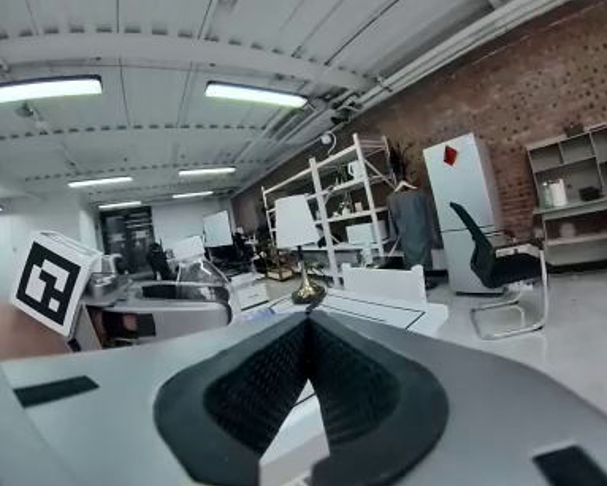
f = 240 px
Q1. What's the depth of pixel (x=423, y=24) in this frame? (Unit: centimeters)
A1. Approx. 173.2cm.

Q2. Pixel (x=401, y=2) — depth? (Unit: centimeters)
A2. Approx. 141.6cm.

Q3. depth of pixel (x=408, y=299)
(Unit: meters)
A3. Approx. 0.751m.

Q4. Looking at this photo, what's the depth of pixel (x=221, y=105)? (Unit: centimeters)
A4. Approx. 289.7cm.

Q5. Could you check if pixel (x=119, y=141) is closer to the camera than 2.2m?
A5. No.

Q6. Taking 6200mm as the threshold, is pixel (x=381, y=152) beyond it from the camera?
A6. No.

